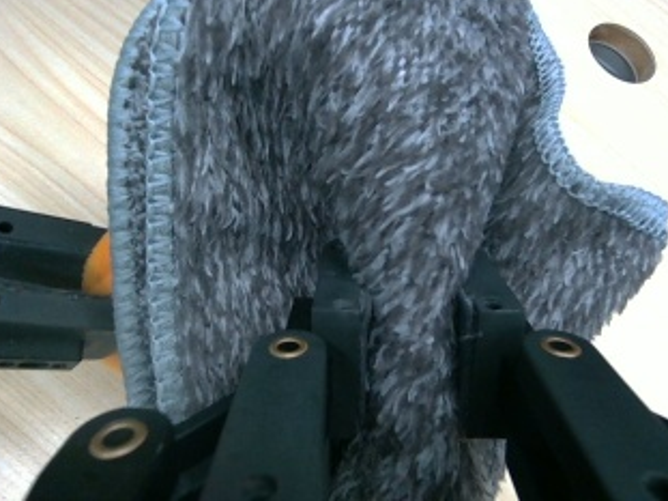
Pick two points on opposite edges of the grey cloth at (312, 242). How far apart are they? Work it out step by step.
Real size ≈ 10.9 cm
Edge pixels: (112, 242), (666, 242)
Size in the image = 666 − 112 = 554 px
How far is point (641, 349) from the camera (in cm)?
23.1
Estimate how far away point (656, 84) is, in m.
0.303
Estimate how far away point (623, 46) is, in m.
0.320
